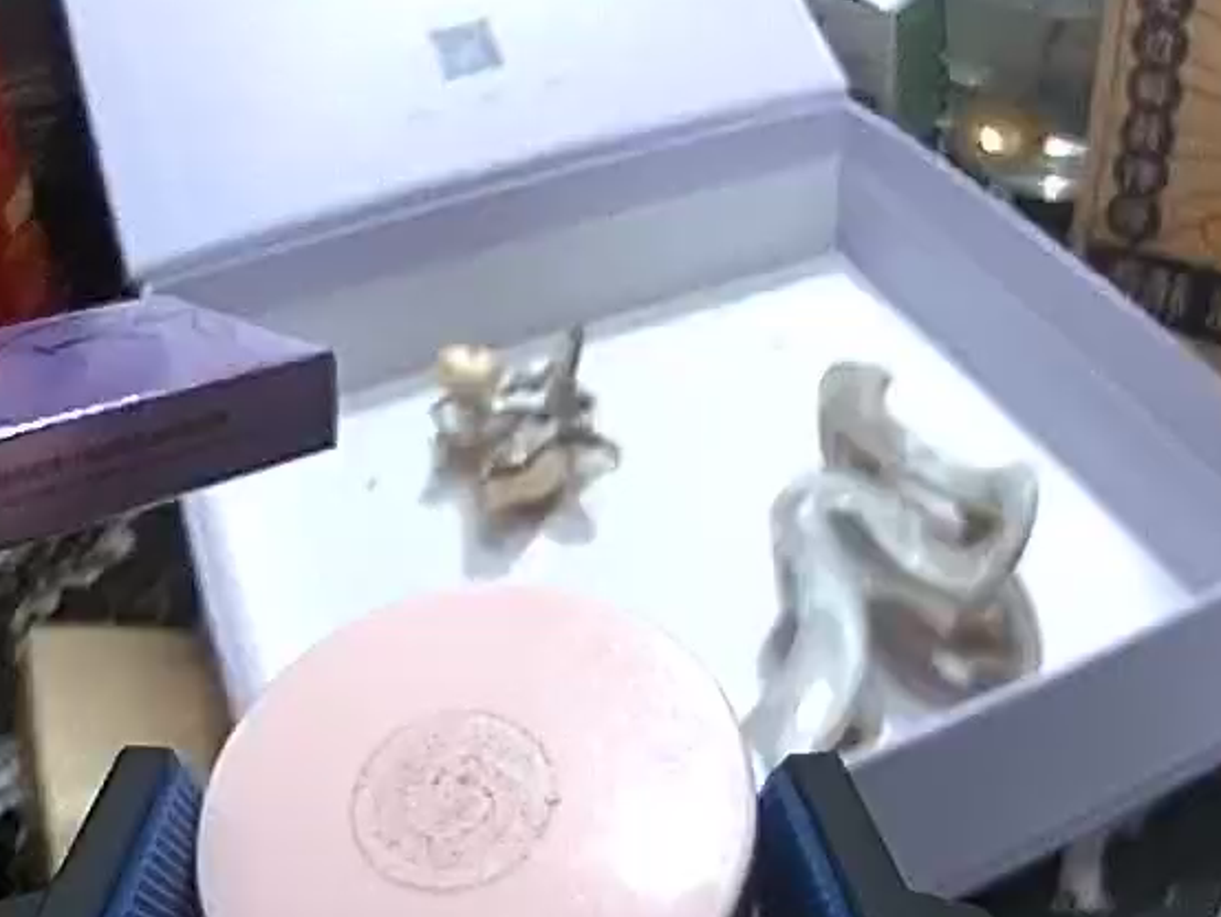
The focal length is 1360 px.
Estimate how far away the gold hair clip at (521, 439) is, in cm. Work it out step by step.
Actual size: about 4.7 cm
Endpoints: (497, 350), (545, 522)
Apparent size = sqrt((545 - 497)^2 + (522 - 350)^2) = 179 px
Depth = focal length * actual size / apparent size = 1360 * 4.7 / 179 = 35.7 cm
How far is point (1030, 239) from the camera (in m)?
0.33
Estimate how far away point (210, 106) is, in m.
0.39
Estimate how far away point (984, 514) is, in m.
0.28
